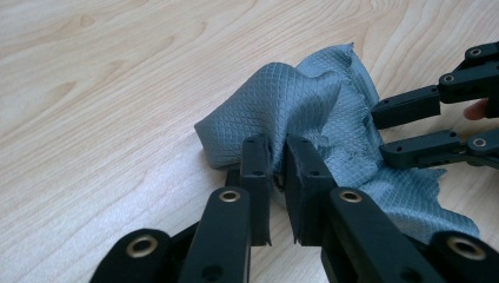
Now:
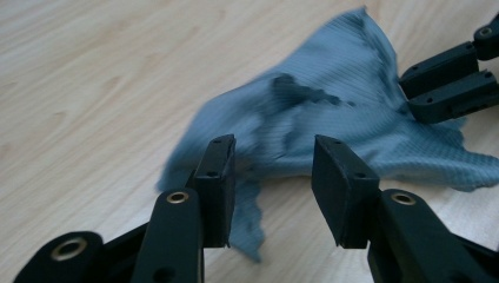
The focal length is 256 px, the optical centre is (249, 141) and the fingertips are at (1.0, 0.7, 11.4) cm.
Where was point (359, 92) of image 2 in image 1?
[344, 136]
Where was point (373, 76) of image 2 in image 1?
[359, 122]
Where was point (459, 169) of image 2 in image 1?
[442, 226]
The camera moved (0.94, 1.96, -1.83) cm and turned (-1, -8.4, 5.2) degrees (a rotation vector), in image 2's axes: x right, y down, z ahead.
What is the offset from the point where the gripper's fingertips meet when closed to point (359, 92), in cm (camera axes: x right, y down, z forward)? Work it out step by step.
Match in image 1: (344, 136)
Lens distortion: small
Without the rotation = (344, 136) rotated by (1, 8.4, -5.2) degrees = (388, 120)
Disparity in x = 388 − 359 = 29 px
Pixels from centre = 388 − 249 = 139 px
Depth = (focal length × move right − pixels from centre × move ahead) / disparity = (256 × 0.94 − 139 × (-1.83)) / 29 = (240.64 − (-254.37)) / 29 = 495.01 / 29 = 17.1 cm
Right of the camera = (x − centre x) × depth / focal length = (359 − 249) × 17.1 / 256 = 7.3 cm
Down from the camera = (y − centre y) × depth / focal length = (92 − 141) × 17.1 / 256 = -3.3 cm
Offset = (right, down, depth) − fingertips = (7.3, -3.3, 17.1) − (1.0, 0.7, 11.4) = (6.3, -4.0, 5.7) cm
Would closing now pinch that exact spot? no
